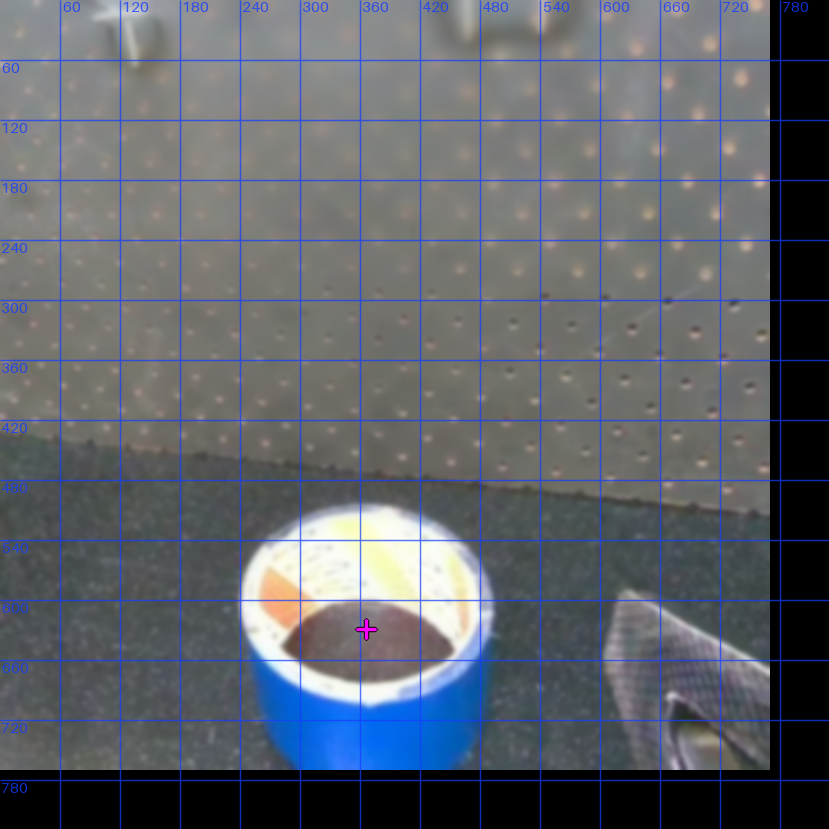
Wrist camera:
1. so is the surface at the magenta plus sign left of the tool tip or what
No
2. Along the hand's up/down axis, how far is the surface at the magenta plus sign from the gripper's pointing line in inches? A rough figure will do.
6 down
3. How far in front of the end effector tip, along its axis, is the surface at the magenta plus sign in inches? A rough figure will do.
6
